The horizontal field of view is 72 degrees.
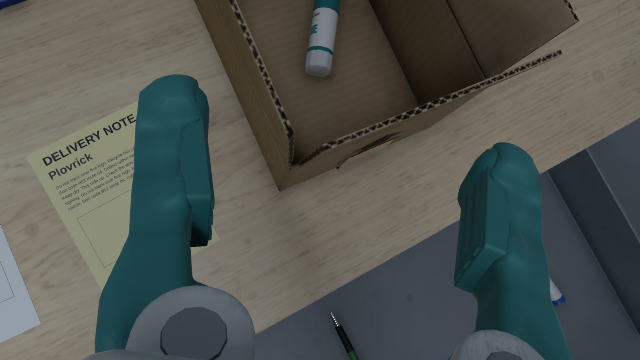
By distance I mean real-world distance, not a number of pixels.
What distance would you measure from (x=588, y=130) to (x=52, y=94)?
53.4cm

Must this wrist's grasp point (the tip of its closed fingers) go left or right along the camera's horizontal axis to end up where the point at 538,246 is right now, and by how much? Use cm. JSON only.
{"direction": "right", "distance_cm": 4.3}

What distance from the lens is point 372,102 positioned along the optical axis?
432 mm

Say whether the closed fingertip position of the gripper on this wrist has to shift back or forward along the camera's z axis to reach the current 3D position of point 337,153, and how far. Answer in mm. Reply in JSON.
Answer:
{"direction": "forward", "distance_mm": 195}

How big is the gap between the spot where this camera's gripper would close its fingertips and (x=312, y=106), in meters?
0.306

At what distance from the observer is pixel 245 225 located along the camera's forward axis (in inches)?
15.70

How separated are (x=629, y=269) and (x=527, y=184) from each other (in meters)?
0.591

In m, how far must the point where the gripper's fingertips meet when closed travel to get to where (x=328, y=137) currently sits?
0.299

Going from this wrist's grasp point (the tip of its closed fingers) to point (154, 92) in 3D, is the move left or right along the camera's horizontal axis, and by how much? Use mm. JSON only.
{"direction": "left", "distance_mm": 45}

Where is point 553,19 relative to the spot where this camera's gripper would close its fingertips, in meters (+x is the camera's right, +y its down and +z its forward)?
(0.133, -0.085, 0.140)

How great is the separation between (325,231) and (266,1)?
9.16 inches

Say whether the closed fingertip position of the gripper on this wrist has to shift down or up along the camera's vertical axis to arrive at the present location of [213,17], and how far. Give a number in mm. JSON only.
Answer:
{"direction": "up", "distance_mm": 116}

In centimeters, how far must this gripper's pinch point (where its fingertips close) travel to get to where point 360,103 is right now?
31.6

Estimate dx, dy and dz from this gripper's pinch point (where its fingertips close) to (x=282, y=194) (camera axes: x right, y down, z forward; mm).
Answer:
(-41, 24, 286)

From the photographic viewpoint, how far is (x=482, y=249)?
94mm

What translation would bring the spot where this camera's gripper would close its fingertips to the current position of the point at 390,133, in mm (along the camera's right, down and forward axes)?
(49, -25, 219)

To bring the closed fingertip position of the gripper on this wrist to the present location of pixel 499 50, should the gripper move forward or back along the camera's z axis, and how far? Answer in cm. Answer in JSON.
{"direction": "forward", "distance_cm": 18.4}

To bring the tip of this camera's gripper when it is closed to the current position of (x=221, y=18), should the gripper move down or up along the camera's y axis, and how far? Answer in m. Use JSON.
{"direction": "up", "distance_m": 0.103}

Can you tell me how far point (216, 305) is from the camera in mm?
68

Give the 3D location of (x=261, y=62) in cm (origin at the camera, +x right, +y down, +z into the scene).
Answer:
(-2.9, -5.9, 21.8)
